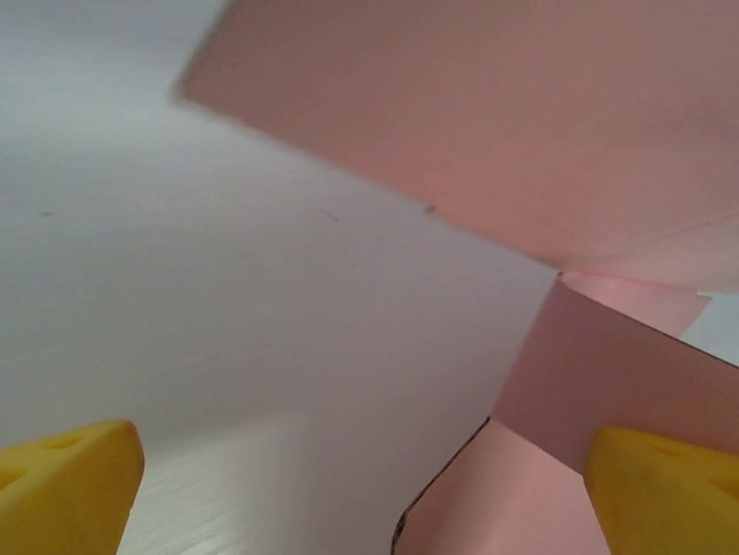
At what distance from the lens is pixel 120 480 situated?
85 millimetres

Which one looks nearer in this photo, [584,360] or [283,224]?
[584,360]

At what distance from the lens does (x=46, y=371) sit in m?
0.11

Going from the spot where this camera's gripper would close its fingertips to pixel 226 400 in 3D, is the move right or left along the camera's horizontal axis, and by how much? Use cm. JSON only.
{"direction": "left", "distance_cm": 4.3}

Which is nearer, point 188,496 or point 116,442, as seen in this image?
point 116,442

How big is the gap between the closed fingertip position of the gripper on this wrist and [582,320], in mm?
51

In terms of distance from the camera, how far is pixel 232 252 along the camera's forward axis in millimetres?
142

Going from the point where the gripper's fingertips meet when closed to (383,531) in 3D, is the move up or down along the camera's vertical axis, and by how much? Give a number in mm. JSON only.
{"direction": "down", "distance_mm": 52}

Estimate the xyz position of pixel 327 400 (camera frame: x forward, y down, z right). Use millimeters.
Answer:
(151, 41, -13)

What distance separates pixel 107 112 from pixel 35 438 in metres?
0.09

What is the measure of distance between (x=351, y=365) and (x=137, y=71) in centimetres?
11.4

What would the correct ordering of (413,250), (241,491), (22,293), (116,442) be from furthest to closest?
1. (413,250)
2. (241,491)
3. (22,293)
4. (116,442)

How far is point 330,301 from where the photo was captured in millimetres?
157

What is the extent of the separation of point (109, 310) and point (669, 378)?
0.13 metres

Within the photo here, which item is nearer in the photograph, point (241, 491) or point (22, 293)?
point (22, 293)

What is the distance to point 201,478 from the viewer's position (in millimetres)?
129

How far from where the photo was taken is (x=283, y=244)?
0.494ft

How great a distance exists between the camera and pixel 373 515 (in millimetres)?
153

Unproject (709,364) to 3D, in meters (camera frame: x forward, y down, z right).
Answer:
(0.083, 0.016, 0.063)

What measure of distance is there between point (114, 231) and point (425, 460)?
129 mm

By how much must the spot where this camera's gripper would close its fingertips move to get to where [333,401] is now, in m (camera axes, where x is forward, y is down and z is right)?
(0.059, 0.007, -0.013)

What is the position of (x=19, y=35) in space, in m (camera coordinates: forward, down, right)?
(0.120, -0.064, -0.092)

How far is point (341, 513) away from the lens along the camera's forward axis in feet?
0.48

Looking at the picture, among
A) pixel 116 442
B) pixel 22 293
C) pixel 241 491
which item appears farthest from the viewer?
pixel 241 491

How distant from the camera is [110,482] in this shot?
8.2cm

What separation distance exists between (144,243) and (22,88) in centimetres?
5.0

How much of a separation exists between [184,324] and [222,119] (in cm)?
6.6
